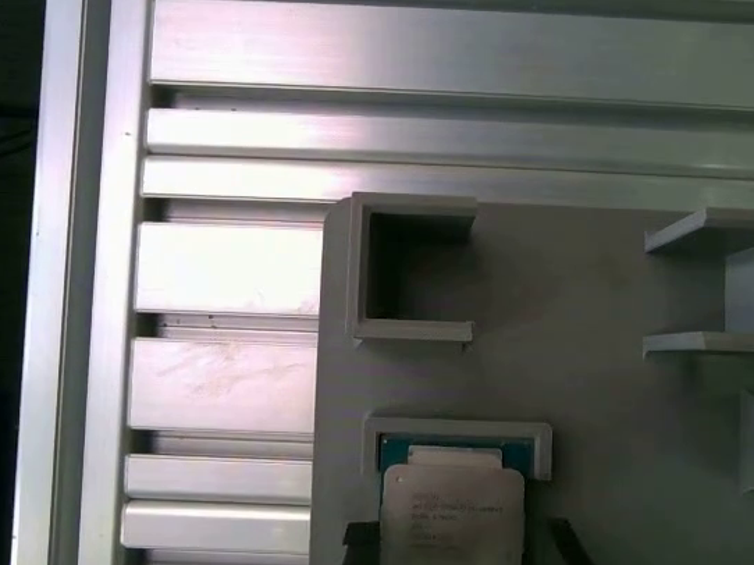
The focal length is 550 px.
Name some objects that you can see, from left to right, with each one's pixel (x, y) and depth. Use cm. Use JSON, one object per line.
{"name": "gray plastic bracket", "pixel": [374, 427], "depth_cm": 16.9}
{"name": "gray plastic bracket", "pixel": [384, 227], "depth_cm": 16.1}

